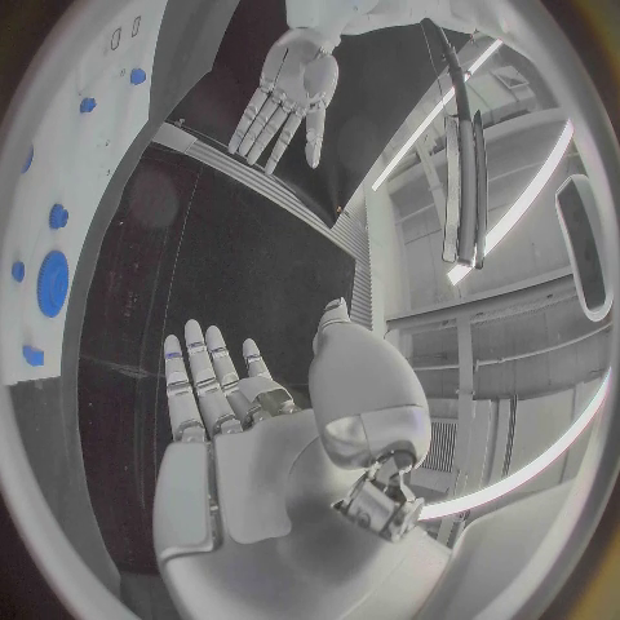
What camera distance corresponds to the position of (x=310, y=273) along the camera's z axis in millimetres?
963

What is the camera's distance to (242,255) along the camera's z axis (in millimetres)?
739

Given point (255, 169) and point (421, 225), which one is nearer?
point (255, 169)

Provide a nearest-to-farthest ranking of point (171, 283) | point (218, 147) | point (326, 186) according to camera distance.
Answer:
point (171, 283) → point (218, 147) → point (326, 186)

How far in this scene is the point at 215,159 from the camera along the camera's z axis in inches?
28.74

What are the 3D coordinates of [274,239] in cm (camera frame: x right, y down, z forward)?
(-15.0, -28.2, 84.0)

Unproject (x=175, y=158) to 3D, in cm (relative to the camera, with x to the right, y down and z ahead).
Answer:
(-58.0, -54.5, 53.8)

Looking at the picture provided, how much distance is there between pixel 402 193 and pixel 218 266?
3.350 metres

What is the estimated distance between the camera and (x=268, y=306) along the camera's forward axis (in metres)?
0.790

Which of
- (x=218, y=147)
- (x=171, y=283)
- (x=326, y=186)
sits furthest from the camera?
(x=326, y=186)

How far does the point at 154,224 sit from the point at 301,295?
745 mm

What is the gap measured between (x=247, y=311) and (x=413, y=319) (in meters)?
2.049

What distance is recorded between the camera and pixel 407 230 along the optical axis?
261.2cm

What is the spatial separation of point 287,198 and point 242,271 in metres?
0.552

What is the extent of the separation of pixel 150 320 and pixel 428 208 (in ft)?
11.217

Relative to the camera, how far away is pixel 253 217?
779 mm

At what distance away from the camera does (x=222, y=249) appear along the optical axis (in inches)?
27.10

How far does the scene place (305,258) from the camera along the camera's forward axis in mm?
951

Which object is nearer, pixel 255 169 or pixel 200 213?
pixel 200 213

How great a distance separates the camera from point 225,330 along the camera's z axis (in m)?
0.669

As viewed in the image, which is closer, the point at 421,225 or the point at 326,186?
the point at 326,186

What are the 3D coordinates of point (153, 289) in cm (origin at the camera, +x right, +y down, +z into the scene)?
(-59.3, -6.2, 53.0)

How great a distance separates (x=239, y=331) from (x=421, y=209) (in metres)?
3.087
